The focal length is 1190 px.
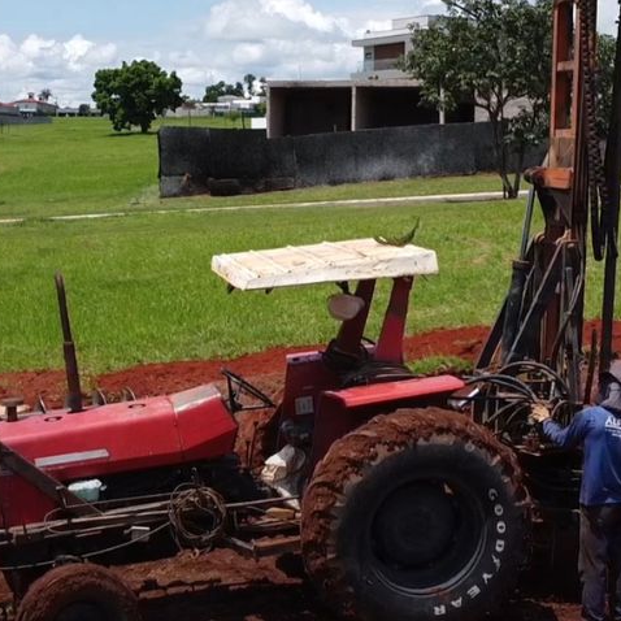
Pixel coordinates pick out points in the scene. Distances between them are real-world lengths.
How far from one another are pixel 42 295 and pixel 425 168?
74.7 ft

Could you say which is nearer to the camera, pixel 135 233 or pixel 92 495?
pixel 92 495

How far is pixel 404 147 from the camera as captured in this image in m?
38.4

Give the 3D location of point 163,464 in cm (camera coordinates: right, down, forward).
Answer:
(-86, 89, 689)

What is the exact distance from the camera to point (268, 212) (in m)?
31.1

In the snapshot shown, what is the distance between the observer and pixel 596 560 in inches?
265

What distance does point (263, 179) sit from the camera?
38.7m

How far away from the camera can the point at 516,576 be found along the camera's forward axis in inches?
264

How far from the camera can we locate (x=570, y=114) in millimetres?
8051

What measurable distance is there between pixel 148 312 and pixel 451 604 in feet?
31.8

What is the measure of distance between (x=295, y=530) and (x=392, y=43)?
73.2 m

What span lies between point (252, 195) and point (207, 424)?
102 ft

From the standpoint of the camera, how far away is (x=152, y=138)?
79.1m

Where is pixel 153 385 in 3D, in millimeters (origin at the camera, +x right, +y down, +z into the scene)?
(-1607, 767, 12189)

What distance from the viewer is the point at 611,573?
6833 millimetres

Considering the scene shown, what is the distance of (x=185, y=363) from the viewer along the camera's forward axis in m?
13.1

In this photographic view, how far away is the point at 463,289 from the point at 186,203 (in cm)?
2109

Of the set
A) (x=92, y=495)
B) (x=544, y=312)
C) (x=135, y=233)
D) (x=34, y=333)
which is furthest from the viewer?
(x=135, y=233)

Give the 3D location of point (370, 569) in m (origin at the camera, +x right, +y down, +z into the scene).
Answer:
(0.33, 1.43, 6.53)

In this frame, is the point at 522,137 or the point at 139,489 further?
the point at 522,137

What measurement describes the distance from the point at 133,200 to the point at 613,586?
34.3 m

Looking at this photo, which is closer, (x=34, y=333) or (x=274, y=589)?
(x=274, y=589)

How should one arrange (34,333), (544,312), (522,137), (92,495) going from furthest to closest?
1. (522,137)
2. (34,333)
3. (544,312)
4. (92,495)
